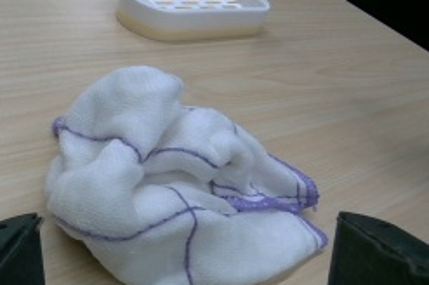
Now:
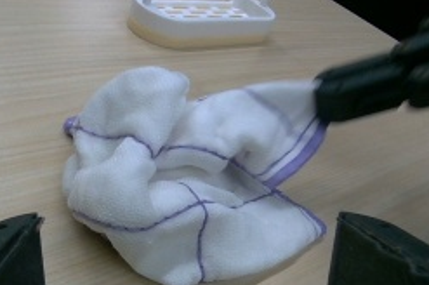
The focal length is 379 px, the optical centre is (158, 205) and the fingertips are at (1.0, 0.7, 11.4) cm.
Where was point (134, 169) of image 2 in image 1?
[119, 173]
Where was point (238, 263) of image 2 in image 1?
[229, 273]
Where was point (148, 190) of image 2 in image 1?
[133, 196]
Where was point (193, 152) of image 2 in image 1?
[184, 155]
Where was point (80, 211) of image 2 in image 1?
[60, 217]
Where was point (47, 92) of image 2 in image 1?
[31, 89]
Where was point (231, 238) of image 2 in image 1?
[222, 248]
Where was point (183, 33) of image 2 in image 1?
[174, 25]
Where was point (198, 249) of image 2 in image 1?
[186, 258]
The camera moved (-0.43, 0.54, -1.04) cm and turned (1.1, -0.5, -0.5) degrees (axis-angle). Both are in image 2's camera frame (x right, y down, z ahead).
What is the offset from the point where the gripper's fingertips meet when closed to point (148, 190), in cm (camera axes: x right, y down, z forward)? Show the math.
Match in image 1: (133, 196)
Lens distortion: small
With the camera's turn undone = (133, 196) rotated by (-1.1, 0.5, 0.5) degrees = (136, 203)
Shift in y = 203 - 190 = 13 px
Pixels from centre = 203 - 205 = -2 px
Depth = (focal length * move down - pixels from centre * move ahead) / shift = (379 * 0.54 - (-2) * (-1.04)) / 13 = (204.66 - 2.08) / 13 = 202.58 / 13 = 15.6 cm
Right of the camera = (x - centre x) * depth / focal length = (148 - 158) * 15.6 / 379 = -0.4 cm
Down from the camera = (y - centre y) * depth / focal length = (190 - 205) * 15.6 / 379 = -0.6 cm
From the fingertips = (right, down, depth) - fingertips = (-0.4, -0.6, 15.6) - (1.0, 0.7, 11.4) = (-1.4, -1.3, 4.2) cm
If I closed now, would that point be between the fingertips? no
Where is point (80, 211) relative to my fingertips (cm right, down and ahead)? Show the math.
Match in image 1: (60, 217)
Lens distortion: small
With the camera's turn undone = (60, 217) rotated by (-1.1, 0.5, 0.5) degrees = (63, 223)
Shift in x = 63 - 80 = -17 px
Pixels from centre = 63 - 158 = -95 px
Depth = (focal length * move right - pixels from centre * move ahead) / shift = (379 * (-0.43) - (-95) * (-1.04)) / (-17) = (-162.97 - 98.8) / (-17) = -261.77 / (-17) = 15.4 cm
Right of the camera = (x - centre x) * depth / focal length = (80 - 158) * 15.4 / 379 = -3.2 cm
Down from the camera = (y - centre y) * depth / focal length = (211 - 205) * 15.4 / 379 = 0.2 cm
From the fingertips = (right, down, depth) - fingertips = (-3.2, 0.2, 15.4) - (1.0, 0.7, 11.4) = (-4.2, -0.5, 4.0) cm
If I closed now, would that point be between the fingertips? no
